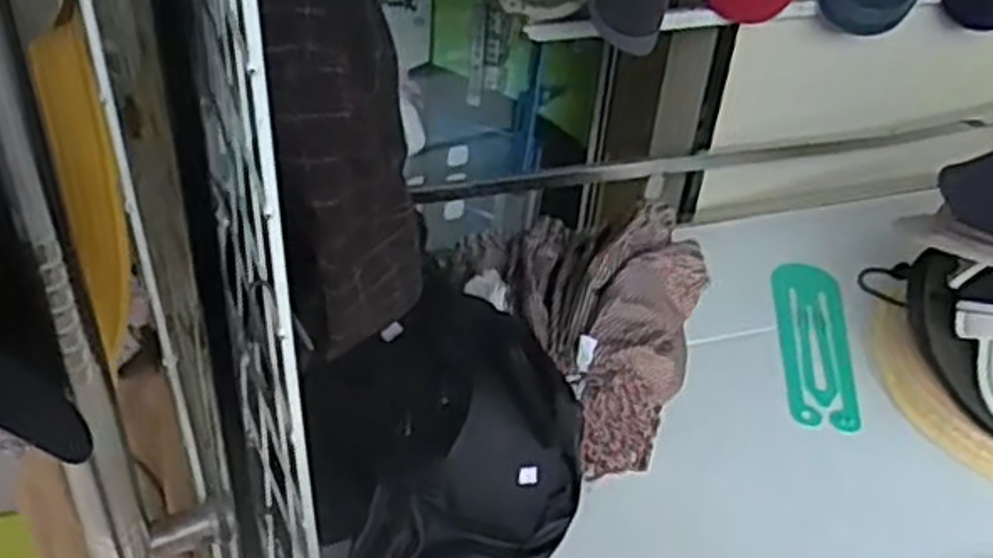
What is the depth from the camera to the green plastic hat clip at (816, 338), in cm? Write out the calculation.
Opposite edges: (803, 264), (828, 429)
Actual span across the line of sight ≈ 19.2 cm
Apparent span = √((828 - 803)² + (429 - 264)²) = 167 px
Focal length ≈ 990 px
Depth = focal length × actual span / apparent span = 990 × 19.2 / 167 = 113.8 cm
